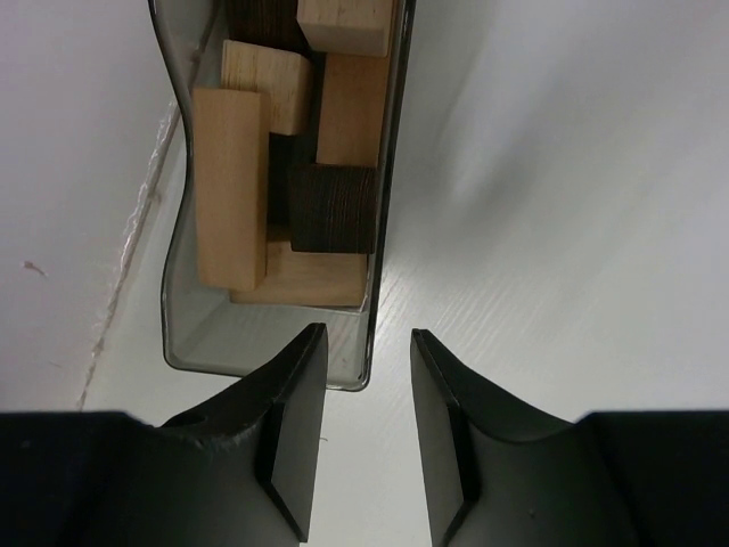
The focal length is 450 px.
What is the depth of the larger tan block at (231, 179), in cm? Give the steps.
Real size ≈ 7.0 cm
Edges: (231, 90), (231, 288)
Size in pixels = 288 - 90 = 198 px
Distance = focal length * real size / size in pixels = 450 * 7.0 / 198 = 15.9 cm
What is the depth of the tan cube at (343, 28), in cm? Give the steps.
Real size ≈ 2.8 cm
Edges: (301, 28), (390, 28)
Size in pixels = 390 - 301 = 89 px
Distance = focal length * real size / size in pixels = 450 * 2.8 / 89 = 14.2 cm
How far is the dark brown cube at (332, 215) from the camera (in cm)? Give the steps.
Real size ≈ 2.8 cm
Edges: (331, 252), (334, 167)
Size in pixels = sqrt((334 - 331)^2 + (252 - 167)^2) = 85 px
Distance = focal length * real size / size in pixels = 450 * 2.8 / 85 = 14.8 cm
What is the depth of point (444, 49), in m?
0.19
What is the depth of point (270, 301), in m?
0.19
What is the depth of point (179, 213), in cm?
20.9
